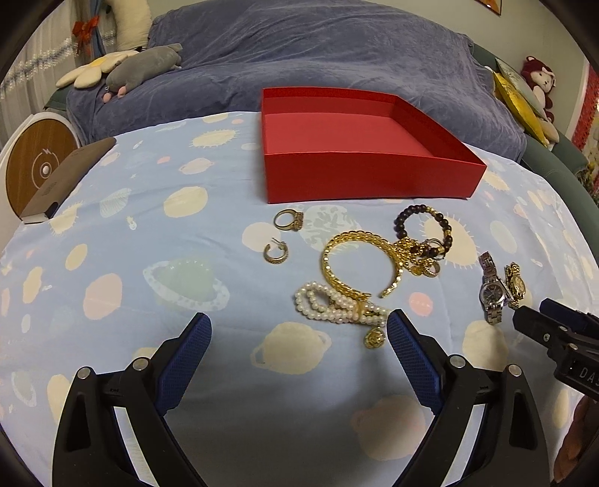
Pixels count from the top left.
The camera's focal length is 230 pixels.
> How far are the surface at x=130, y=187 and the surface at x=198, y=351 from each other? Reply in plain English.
About 228 mm apart.
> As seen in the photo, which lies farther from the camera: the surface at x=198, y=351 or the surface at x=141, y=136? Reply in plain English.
The surface at x=141, y=136 is more distant.
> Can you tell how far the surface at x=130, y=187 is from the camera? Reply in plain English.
Depth: 212 mm.
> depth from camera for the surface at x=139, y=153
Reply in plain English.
Roughly 263 mm from the viewpoint.
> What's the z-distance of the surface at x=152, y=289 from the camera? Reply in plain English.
Estimated at 141 mm.
